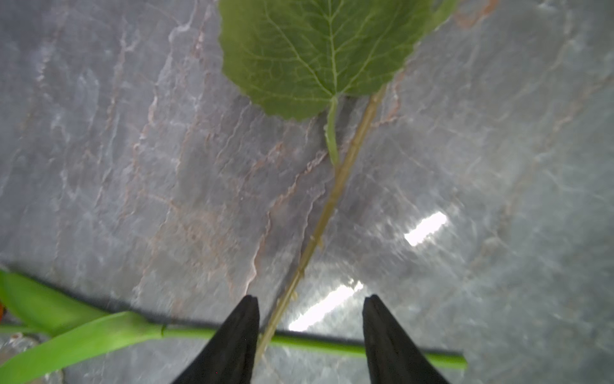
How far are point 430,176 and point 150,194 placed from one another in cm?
14.0

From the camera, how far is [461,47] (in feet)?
0.270

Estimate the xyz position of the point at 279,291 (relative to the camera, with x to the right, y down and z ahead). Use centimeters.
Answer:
(-1.6, 5.2, 11.6)

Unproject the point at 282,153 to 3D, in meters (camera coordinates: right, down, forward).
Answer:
(-0.012, -0.014, 0.101)

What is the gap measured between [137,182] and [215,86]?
0.066 m

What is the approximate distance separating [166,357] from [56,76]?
0.532 ft

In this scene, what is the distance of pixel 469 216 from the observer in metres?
0.094

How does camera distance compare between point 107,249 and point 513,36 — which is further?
point 107,249

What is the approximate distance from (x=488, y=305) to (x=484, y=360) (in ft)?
0.095

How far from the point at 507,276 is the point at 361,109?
0.316ft

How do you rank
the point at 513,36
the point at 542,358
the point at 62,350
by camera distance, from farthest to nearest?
the point at 62,350
the point at 542,358
the point at 513,36

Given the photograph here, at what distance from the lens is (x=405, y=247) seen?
101mm

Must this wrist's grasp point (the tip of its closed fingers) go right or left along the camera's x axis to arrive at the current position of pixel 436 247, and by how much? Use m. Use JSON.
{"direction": "right", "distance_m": 0.058}

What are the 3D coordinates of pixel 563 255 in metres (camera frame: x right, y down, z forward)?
(0.109, 0.028, 0.092)

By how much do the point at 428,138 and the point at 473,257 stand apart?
0.055 meters

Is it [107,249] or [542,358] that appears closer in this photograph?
[542,358]

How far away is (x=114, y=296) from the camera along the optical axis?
0.134 meters

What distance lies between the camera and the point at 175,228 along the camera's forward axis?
0.118m

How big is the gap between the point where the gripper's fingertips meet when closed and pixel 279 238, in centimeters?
3.3

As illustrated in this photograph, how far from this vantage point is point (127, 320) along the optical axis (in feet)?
0.418

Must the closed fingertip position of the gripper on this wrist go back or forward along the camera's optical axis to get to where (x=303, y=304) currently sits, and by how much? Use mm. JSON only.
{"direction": "forward", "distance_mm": 20}

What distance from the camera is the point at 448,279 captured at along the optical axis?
3.99 inches

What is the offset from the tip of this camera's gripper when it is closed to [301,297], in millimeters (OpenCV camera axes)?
(-5, 4, 19)

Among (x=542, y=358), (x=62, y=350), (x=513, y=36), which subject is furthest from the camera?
(x=62, y=350)

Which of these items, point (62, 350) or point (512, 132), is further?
point (62, 350)

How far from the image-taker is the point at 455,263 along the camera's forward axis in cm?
9.9

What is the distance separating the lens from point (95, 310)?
135 millimetres
